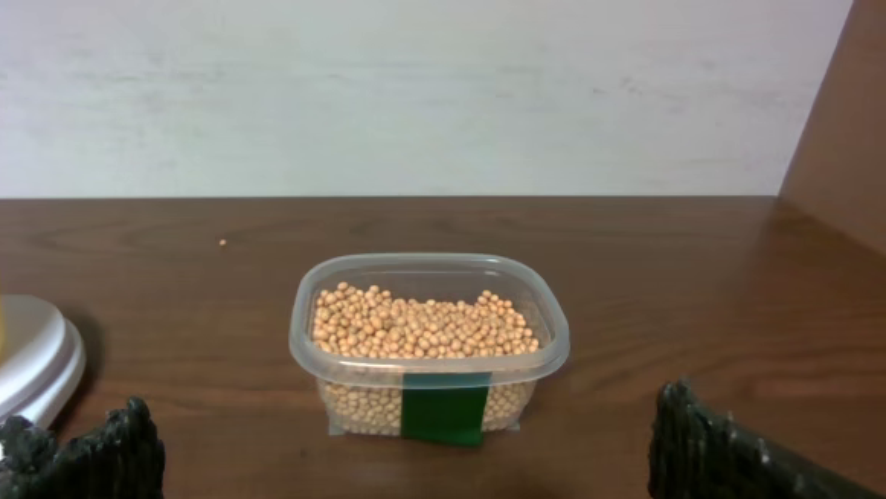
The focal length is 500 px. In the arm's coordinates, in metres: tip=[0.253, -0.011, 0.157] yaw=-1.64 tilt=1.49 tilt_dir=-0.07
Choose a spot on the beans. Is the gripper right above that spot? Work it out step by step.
Beans: at (426, 324)
Going straight down, the gripper lands: below the image
Error right in the image ≈ 0.019 m
Error up in the image ≈ 0.191 m
Image right, in the arm's axes = (cos(yaw), sin(yaw)) = (cos(-1.64), sin(-1.64)) = (-0.069, -0.998)
Image up, in the arm's axes = (-sin(yaw), cos(yaw)) = (0.998, -0.069)
Move = error right × image right + error up × image up = 0.019 × (-0.069, -0.998) + 0.191 × (0.998, -0.069) = (0.189, -0.032) m
New position = tip + move = (0.253, -0.011) + (0.189, -0.032) = (0.442, -0.043) m
Distance to move = √(0.189² + (-0.032)²) = 0.192 m
Lined up (within 0.02 m)? 0.192 ≥ 0.02, so no
